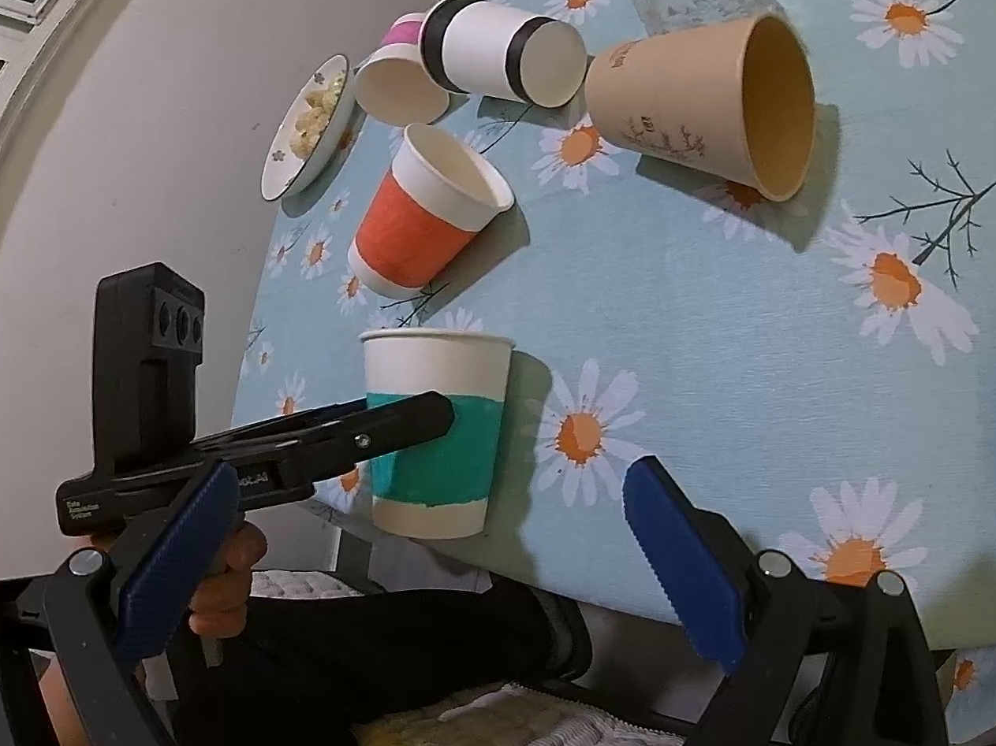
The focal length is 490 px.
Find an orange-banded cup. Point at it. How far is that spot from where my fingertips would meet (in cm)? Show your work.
Where the fingertips would meet: pixel (430, 465), depth ≈ 12.9 cm
Orange-banded cup: pixel (438, 193), depth ≈ 24.2 cm
Ahead = object depth - fingertip depth = 24.2 - 12.9 = 11.3 cm
Right of the fingertips ≈ 0.5 cm
Down from the fingertips ≈ -10.8 cm
Distance = √(ahead² + right² + down²) = √(11.3² + 0.5² + (-10.8)²) = 15.6 cm
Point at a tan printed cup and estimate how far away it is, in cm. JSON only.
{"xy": [718, 101], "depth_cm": 12.3}
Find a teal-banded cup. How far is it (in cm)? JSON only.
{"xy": [430, 491], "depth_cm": 19.9}
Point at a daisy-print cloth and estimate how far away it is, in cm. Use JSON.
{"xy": [828, 360], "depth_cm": 12.7}
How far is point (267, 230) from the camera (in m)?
0.89
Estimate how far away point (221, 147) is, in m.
0.83
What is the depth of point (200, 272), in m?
0.80
